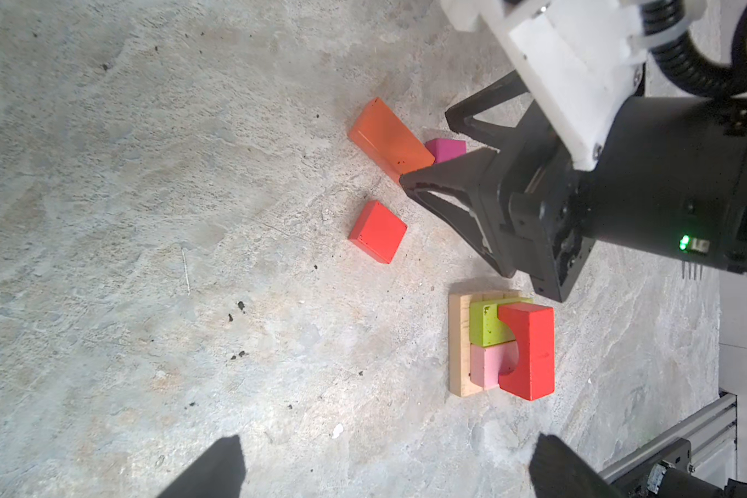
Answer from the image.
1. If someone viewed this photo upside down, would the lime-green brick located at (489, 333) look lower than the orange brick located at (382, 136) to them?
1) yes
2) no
2) no
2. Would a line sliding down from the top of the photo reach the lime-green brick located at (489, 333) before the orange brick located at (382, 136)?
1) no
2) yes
1) no
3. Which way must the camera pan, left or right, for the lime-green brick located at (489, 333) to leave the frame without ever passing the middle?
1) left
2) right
1) left
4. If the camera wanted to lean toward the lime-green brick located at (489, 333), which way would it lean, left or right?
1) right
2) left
1) right
